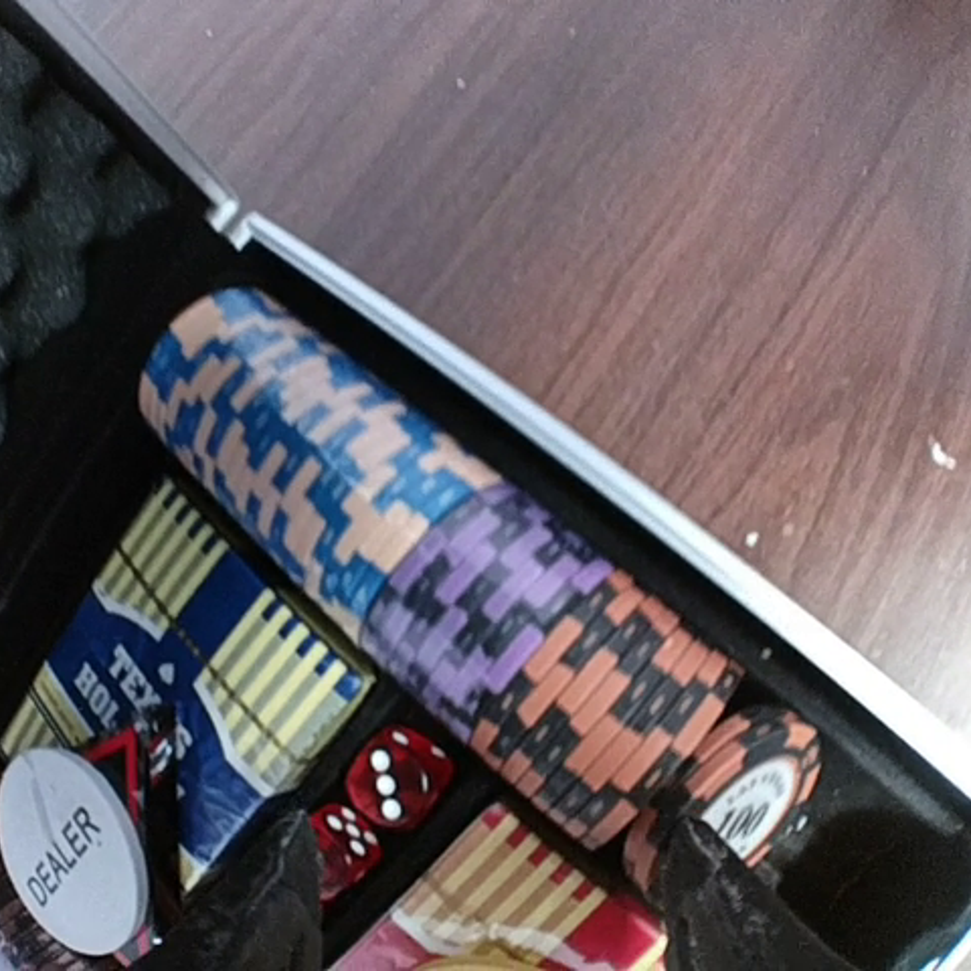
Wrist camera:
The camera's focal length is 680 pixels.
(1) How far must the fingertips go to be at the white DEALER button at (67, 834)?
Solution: 3.6 in
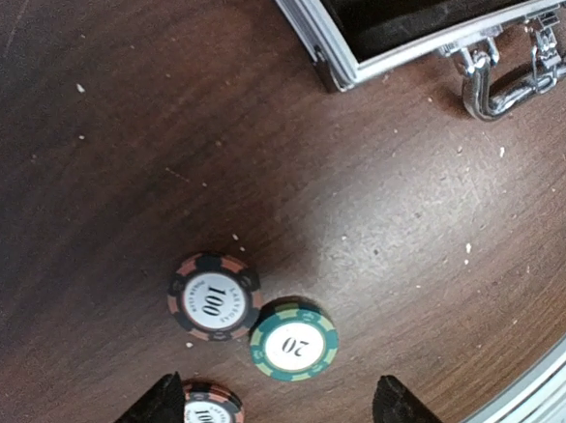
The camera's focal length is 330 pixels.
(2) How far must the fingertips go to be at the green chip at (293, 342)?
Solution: 1.8 in
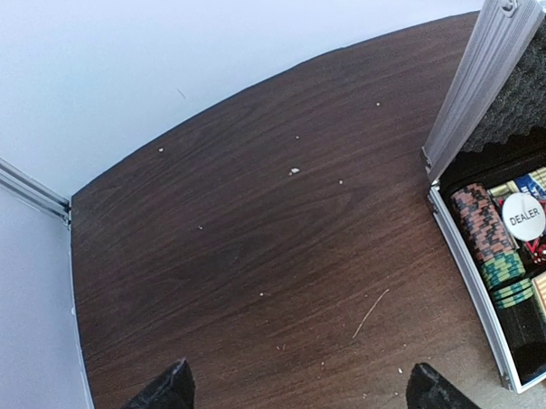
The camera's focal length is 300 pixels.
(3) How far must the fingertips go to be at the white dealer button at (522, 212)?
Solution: 10.1 in
